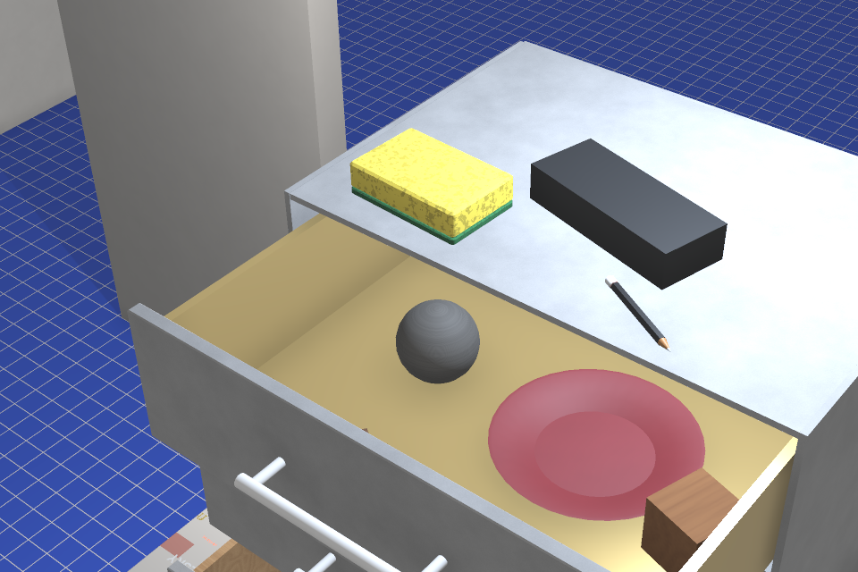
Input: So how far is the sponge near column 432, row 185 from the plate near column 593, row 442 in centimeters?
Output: approx. 22.9 cm
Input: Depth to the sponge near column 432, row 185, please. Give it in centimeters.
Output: approx. 101.7 cm
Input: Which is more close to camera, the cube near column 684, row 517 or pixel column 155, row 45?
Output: the cube near column 684, row 517
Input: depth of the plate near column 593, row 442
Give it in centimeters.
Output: approx. 101.7 cm
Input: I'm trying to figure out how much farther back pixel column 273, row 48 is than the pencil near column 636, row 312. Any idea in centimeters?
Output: approx. 135.3 cm
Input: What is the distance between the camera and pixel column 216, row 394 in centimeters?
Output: approx. 94.0 cm
